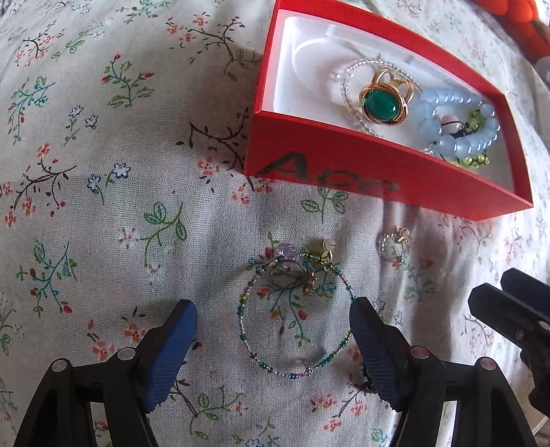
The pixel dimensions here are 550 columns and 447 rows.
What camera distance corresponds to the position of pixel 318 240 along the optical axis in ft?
0.420

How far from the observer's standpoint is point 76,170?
0.319ft

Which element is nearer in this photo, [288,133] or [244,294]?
[288,133]

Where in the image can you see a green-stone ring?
[383,100]

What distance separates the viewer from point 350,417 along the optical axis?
112mm

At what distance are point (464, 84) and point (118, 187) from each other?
22.3cm

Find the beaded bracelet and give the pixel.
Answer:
[295,319]

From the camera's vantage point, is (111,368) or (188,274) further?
(188,274)

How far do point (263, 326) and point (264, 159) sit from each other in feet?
0.254

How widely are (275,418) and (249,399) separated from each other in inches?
0.75

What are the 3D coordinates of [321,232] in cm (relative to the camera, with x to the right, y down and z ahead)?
(2.3, 0.1, 12.9)

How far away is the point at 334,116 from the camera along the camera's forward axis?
0.331 feet

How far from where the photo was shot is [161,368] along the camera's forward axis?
6.9 centimetres

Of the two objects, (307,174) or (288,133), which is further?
(307,174)

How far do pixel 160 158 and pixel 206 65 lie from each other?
0.068 m

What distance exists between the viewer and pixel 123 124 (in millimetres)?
107

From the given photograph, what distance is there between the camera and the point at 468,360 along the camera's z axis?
127mm

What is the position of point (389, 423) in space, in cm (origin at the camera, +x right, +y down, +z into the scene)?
(7.5, 12.7, 11.7)

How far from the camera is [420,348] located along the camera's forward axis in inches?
2.81
